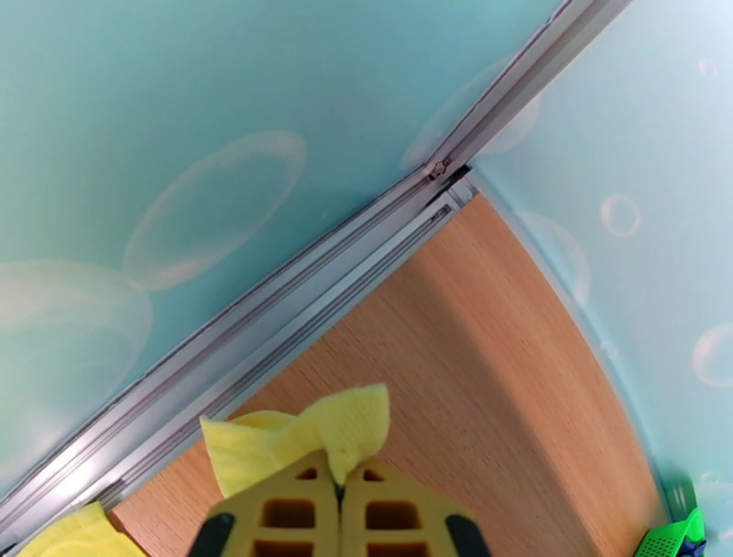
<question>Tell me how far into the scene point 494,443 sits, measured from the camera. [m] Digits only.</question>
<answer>0.296</answer>
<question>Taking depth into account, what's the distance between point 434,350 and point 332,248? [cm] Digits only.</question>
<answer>12.0</answer>
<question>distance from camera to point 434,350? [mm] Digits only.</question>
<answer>308</answer>
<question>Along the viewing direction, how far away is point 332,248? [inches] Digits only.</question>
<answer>12.7</answer>
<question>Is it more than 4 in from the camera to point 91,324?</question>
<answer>yes</answer>
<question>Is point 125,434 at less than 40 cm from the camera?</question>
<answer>yes</answer>
